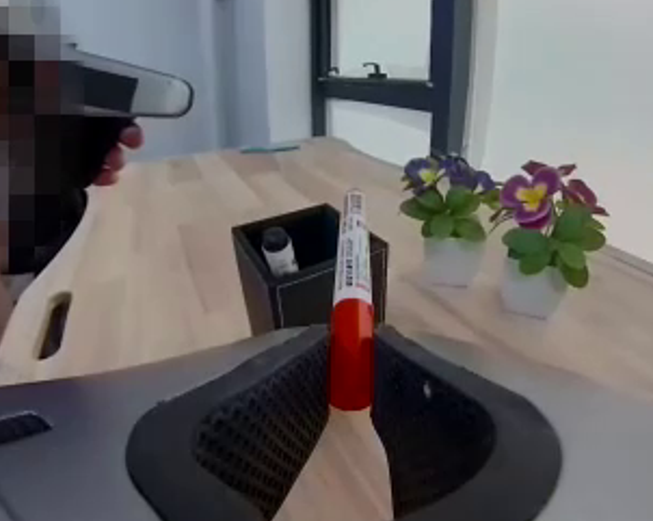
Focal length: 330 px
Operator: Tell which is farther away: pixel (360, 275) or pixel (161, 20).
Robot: pixel (161, 20)
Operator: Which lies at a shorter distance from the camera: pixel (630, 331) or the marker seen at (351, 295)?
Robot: marker seen at (351, 295)
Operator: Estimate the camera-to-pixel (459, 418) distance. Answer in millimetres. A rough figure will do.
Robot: 72
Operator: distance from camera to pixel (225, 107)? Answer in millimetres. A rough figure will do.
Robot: 2089
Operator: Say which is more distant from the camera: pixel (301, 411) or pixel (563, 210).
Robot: pixel (563, 210)
